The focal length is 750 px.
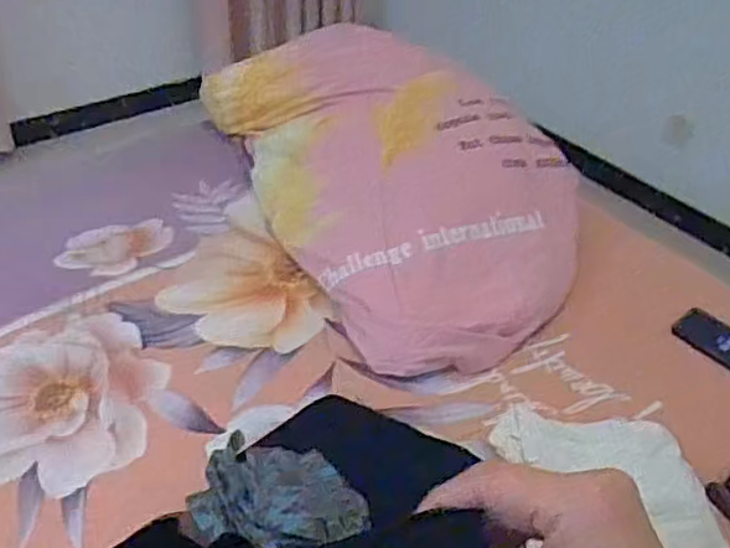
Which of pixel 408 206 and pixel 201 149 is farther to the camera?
pixel 201 149

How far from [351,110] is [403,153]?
7.49 inches

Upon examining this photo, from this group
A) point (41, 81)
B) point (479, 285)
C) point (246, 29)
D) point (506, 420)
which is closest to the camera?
point (506, 420)

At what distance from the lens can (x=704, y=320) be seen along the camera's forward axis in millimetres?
1301

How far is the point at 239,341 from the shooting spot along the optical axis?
4.265 feet

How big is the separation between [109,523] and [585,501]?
0.89m

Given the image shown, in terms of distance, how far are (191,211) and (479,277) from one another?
611 mm

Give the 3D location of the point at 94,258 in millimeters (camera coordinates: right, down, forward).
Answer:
(-508, -29, 1402)

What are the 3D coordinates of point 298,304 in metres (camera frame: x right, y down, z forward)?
(-0.121, 0.055, 1.349)

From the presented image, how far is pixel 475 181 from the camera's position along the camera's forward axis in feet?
4.42

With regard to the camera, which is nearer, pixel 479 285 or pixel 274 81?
pixel 479 285

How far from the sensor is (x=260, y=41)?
2808 mm

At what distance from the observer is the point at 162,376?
1.22 metres

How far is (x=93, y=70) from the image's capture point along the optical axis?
2.65 m

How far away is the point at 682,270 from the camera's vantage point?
141.3 cm

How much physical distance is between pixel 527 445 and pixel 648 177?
4.988ft

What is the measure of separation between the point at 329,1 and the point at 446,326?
181.8 centimetres

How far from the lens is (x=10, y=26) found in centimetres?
236.1

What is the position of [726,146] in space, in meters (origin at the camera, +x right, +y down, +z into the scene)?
(0.973, -0.341, 2.002)

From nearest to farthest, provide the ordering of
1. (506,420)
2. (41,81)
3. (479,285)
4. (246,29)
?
(506,420), (479,285), (41,81), (246,29)

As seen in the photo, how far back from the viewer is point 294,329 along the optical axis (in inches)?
51.61

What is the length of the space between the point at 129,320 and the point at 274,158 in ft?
1.55
